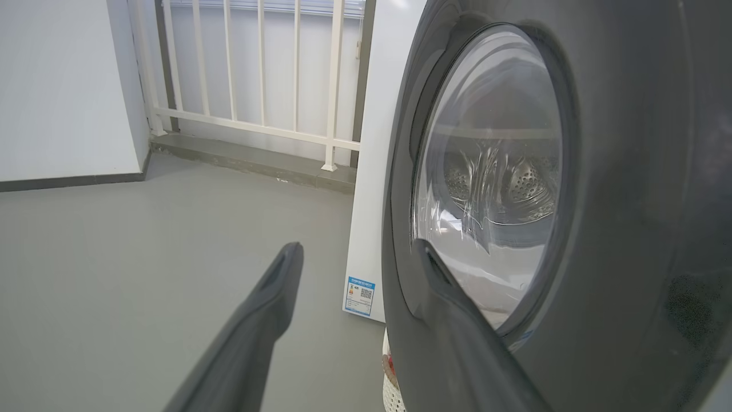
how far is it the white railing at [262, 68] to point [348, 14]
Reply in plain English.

Around 42.2 cm.

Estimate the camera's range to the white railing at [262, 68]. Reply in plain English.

I'd say 116.9 cm.

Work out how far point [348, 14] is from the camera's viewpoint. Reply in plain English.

The depth is 100.3 cm.

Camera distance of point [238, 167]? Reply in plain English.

Somewhere near 127.6 cm.

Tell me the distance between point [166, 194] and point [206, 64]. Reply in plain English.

Around 62.1 cm.

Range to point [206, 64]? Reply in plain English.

The depth is 123.2 cm.

